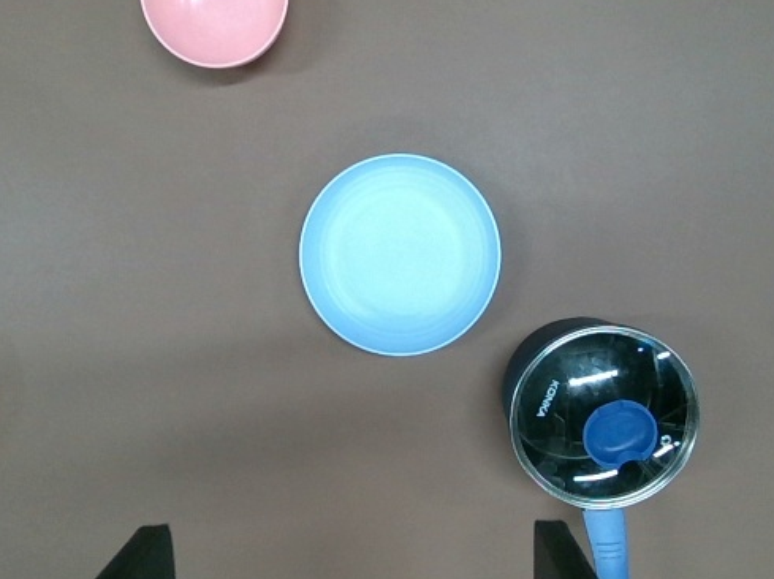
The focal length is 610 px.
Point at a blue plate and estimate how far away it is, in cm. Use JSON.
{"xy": [399, 253], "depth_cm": 62.6}
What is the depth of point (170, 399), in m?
0.658
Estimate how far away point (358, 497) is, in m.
0.664
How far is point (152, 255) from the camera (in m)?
0.639
